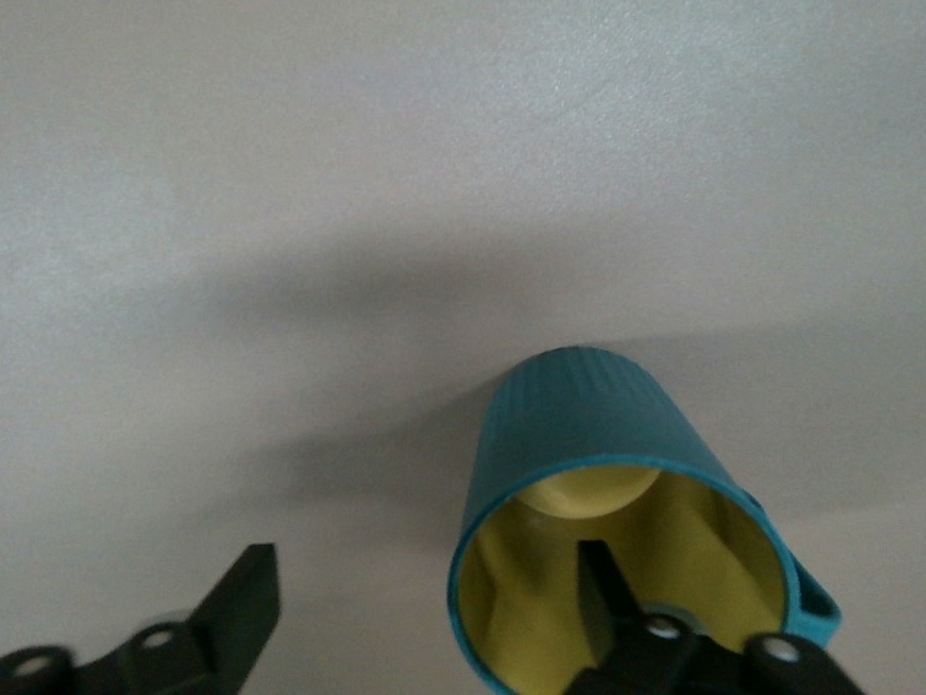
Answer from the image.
<question>How far apart are the fingertips and the cup at [608, 478]?</question>
<answer>94 millimetres in a straight line.</answer>
